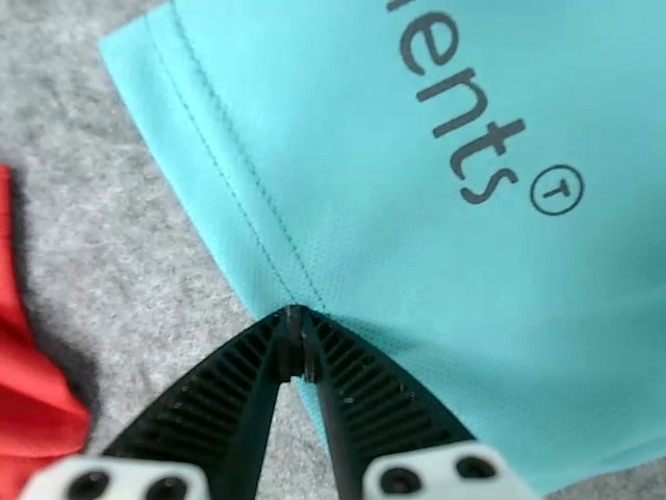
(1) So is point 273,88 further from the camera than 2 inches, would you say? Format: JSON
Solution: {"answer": true}
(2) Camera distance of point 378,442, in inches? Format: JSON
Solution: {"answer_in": 3.3}
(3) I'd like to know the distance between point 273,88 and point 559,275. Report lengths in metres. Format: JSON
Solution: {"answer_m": 0.081}
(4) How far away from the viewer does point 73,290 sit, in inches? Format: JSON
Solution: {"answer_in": 5.0}
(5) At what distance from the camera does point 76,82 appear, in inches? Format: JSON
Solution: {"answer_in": 4.5}
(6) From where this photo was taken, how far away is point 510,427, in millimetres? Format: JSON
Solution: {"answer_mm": 123}
